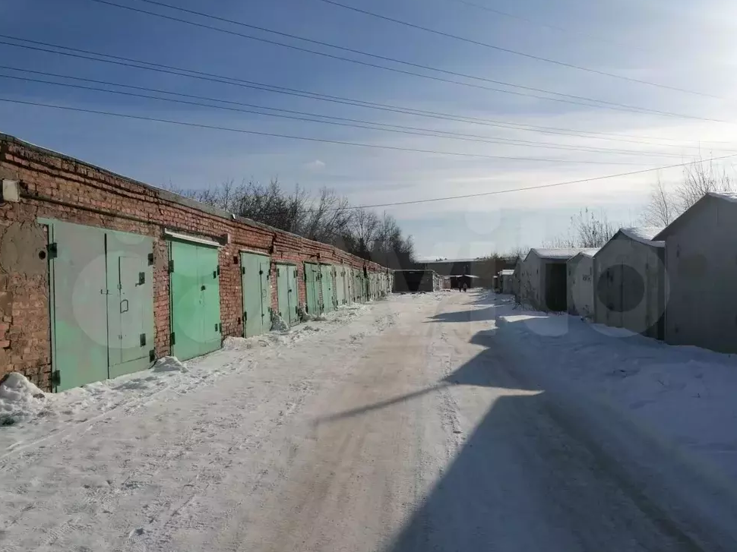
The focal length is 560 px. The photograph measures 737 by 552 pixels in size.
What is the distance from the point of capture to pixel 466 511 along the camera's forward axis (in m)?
4.04

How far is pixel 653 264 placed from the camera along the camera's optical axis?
1282 cm

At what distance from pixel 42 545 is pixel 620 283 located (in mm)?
14457

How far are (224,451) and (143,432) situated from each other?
1.13m

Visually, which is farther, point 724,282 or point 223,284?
point 223,284

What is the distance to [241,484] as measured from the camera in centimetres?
460

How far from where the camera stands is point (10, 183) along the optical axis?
6.33 m

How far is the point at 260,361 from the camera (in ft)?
36.7

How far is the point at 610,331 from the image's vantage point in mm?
14797

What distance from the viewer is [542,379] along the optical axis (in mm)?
9266

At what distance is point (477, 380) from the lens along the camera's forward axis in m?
9.13

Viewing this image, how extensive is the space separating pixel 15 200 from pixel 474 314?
21.5m

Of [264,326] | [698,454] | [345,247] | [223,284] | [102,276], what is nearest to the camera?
[698,454]

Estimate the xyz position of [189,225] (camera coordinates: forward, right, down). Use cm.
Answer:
(1136, -363, -103)

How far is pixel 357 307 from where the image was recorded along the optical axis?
32.4m

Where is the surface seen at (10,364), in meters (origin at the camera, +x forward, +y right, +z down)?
(6.36, -4.06, 1.00)

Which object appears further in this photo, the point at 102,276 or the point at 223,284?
the point at 223,284

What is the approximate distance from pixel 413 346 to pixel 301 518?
983 centimetres

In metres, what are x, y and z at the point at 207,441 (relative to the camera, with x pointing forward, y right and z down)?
(5.73, -1.65, 1.69)

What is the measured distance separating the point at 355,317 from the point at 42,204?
17831 millimetres

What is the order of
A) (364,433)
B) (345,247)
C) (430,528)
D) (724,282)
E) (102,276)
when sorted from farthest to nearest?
(345,247) → (724,282) → (102,276) → (364,433) → (430,528)

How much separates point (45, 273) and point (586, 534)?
21.4 feet

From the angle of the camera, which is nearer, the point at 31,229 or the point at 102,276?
the point at 31,229
